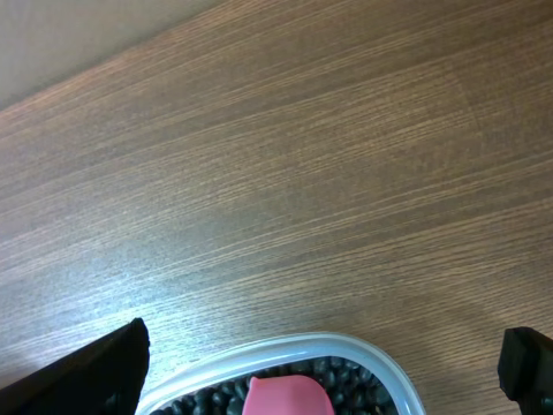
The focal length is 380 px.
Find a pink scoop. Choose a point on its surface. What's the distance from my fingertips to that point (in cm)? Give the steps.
Where the fingertips would meet: pixel (329, 343), depth ≈ 9.5 cm
Pink scoop: pixel (289, 395), depth ≈ 18.4 cm
Forward = object depth - fingertip depth = 18.4 - 9.5 = 8.9 cm
Right of the fingertips ≈ -2.0 cm
Down from the fingertips ≈ 5.9 cm
Distance = sqrt(forward^2 + right^2 + down^2) = sqrt(8.9^2 + (-2.0)^2 + 5.9^2) = 10.9 cm
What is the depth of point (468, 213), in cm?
24.4
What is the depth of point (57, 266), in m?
0.314
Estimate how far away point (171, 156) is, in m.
0.310
